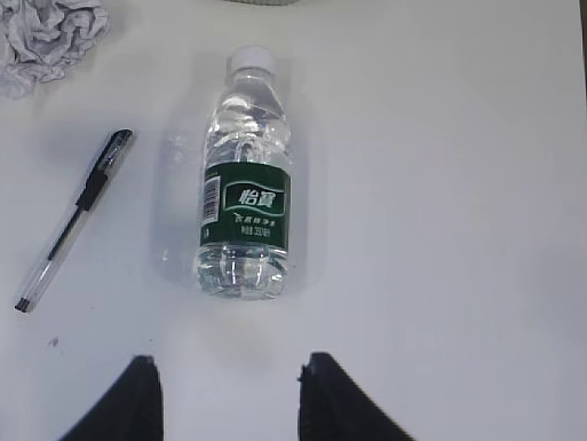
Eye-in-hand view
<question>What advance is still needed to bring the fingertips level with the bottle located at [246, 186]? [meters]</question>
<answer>Around 0.245 m</answer>
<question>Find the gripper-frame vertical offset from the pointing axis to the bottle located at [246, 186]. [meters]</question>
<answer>Down 0.036 m</answer>
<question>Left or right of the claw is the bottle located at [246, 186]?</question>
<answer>Right</answer>
